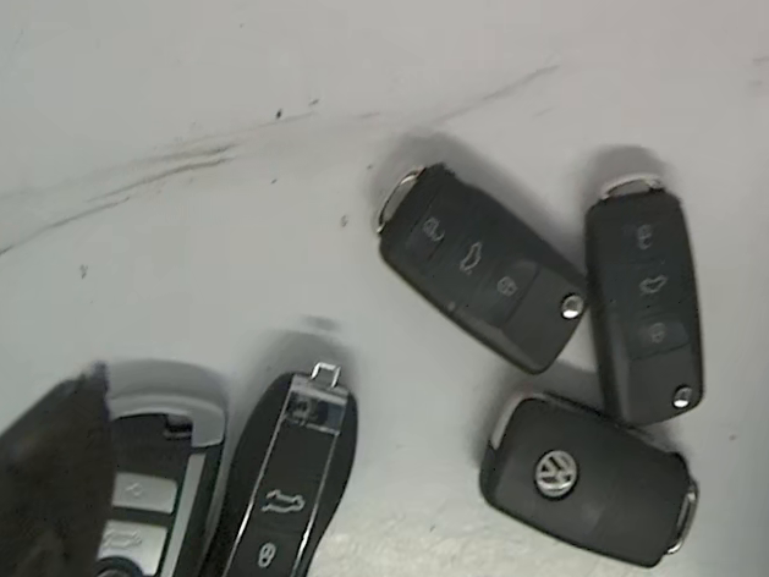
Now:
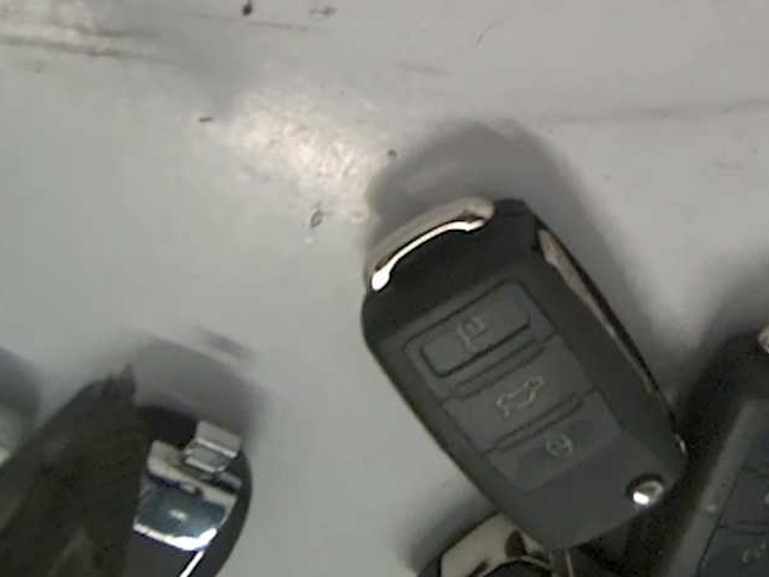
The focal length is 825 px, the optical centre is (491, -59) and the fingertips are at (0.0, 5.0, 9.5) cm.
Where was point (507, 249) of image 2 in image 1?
[434, 178]
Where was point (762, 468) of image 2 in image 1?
[628, 266]
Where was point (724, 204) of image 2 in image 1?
[551, 134]
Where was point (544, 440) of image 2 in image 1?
[497, 285]
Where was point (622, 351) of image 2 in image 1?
[524, 226]
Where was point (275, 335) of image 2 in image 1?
[346, 306]
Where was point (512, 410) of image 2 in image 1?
[471, 270]
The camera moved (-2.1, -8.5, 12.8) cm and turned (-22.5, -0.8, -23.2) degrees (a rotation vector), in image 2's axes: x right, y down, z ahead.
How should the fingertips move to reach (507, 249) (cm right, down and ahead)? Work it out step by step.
Match in image 1: (434, 178)
Lens distortion: small
Without the rotation = (434, 178) rotated by (22.5, 0.8, 23.2) degrees = (425, -182)
Disparity in y = -182 - 249 = -431 px
Pixels from centre = -182 - (-59) = -123 px
Depth = (focal length * move down - pixels from centre * move ahead) / disparity = (825 * (-8.5) - (-123) * 12.8) / (-431) = (-7012.5 - (-1574.4)) / (-431) = -5438.1 / (-431) = 12.6 cm
Right of the camera: about 0.2 cm
Down from the camera: about 4.4 cm
From the fingertips = (right, down, depth) - fingertips = (0.2, 4.4, 12.6) - (0.0, 5.0, 9.5) = (0.2, -0.6, 3.1) cm
Between the fingers? no
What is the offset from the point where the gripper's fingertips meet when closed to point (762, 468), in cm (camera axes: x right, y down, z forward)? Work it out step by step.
Match in image 1: (628, 266)
Lens distortion: small
Without the rotation = (628, 266) rotated by (22.5, 0.8, 23.2) degrees = (562, -38)
Disparity in y = -38 - 468 = -506 px
Pixels from centre = -38 - (-59) = 21 px
Depth = (focal length * move down - pixels from centre * move ahead) / disparity = (825 * (-8.5) - 21 * 12.8) / (-506) = (-7012.5 - 268.8) / (-506) = -7281.3 / (-506) = 14.4 cm
Right of the camera: about 4.7 cm
Down from the camera: about 8.6 cm
From the fingertips = (right, down, depth) - fingertips = (4.7, 8.6, 14.4) - (0.0, 5.0, 9.5) = (4.7, 3.6, 4.9) cm
Between the fingers? no
